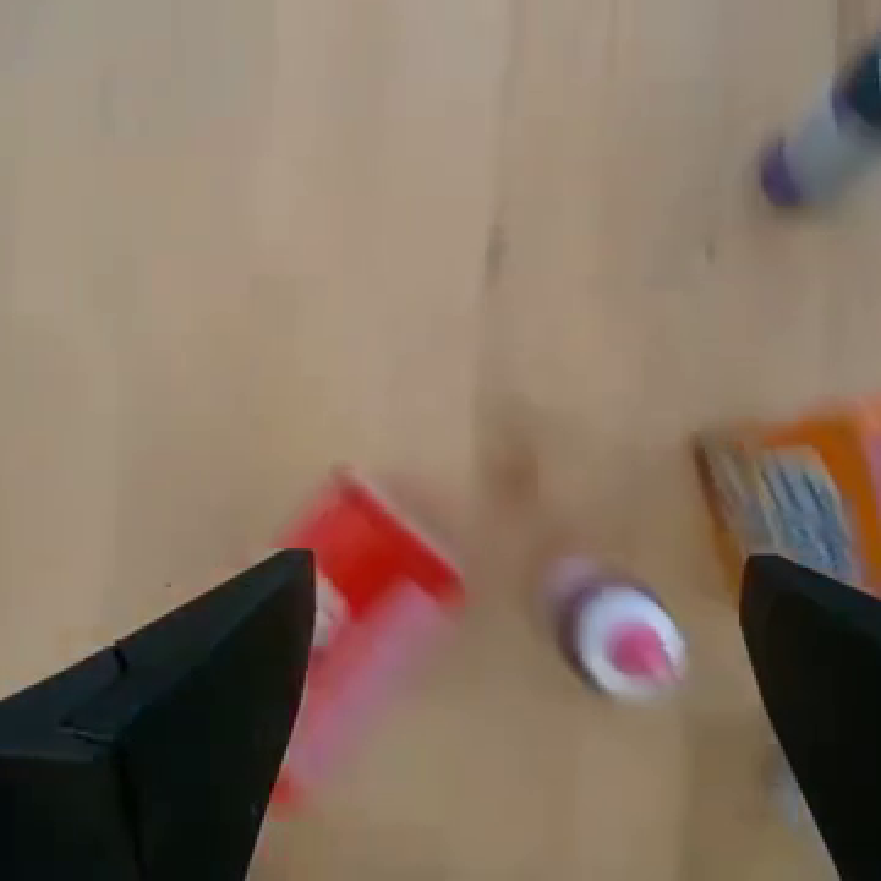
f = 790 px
To blur out the pink-capped bottle at (617, 642) for privacy, which half of the image can stay sharp, left or right? Format: JSON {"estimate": "left"}
Counting the pink-capped bottle at (617, 642) and the red packet at (360, 615), how many lie further right in the image than the red packet at (360, 615): none or one? Format: JSON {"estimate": "one"}
